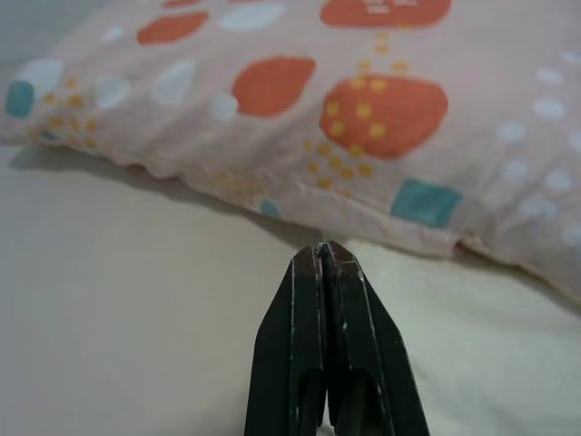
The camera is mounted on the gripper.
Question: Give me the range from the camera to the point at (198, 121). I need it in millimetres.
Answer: Approximately 294 millimetres.

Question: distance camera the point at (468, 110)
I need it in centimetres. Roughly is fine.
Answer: Approximately 21 centimetres.

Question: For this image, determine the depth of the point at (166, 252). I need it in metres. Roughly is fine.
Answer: I'd say 0.35 metres.

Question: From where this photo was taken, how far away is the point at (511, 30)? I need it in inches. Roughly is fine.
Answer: 9 inches or so.

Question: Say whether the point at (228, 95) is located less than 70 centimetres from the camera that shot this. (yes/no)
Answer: Yes.

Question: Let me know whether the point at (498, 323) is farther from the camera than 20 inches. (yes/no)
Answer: No.

